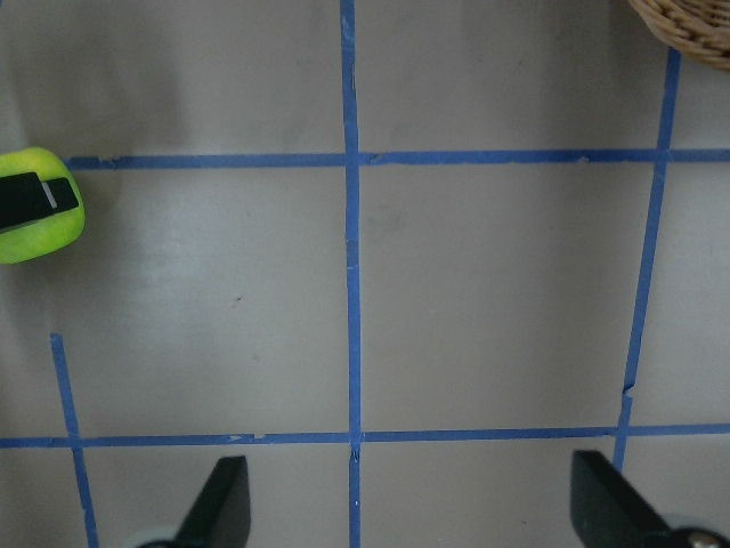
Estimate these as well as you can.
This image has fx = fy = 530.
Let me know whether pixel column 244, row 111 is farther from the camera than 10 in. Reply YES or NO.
YES

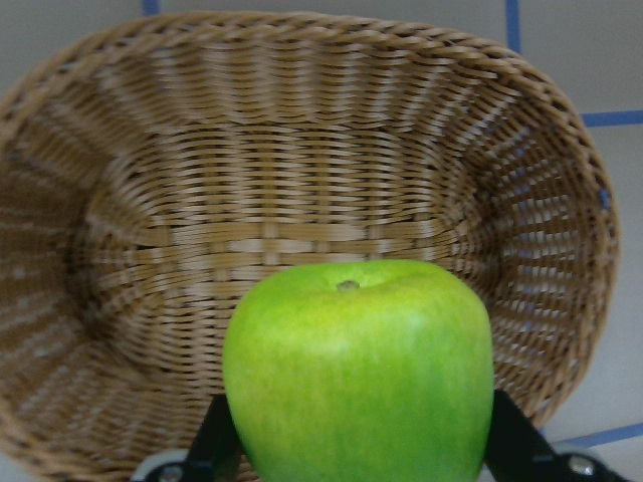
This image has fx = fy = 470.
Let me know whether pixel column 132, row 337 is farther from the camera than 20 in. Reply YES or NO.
NO

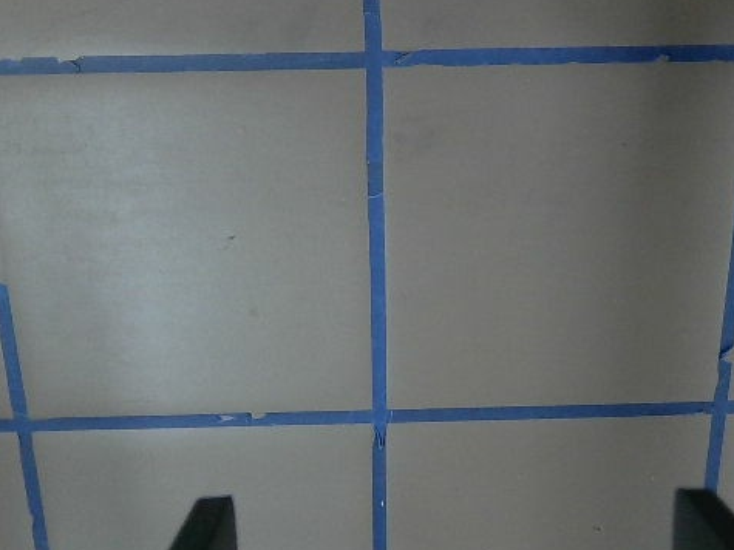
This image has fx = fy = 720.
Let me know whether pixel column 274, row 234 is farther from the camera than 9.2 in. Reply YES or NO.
YES

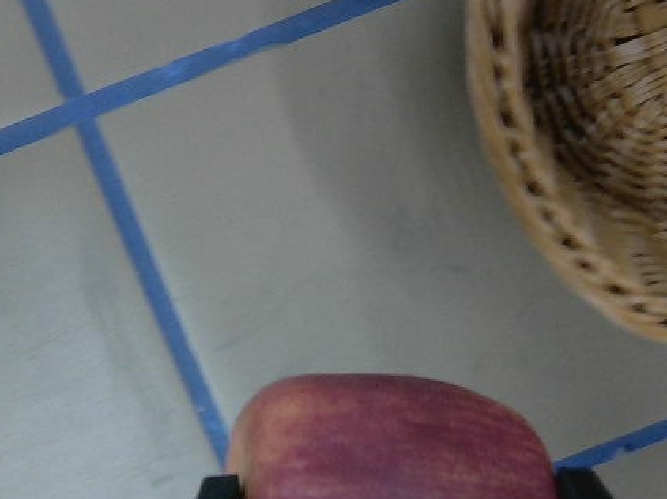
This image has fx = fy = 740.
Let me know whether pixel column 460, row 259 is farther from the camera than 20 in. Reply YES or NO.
NO

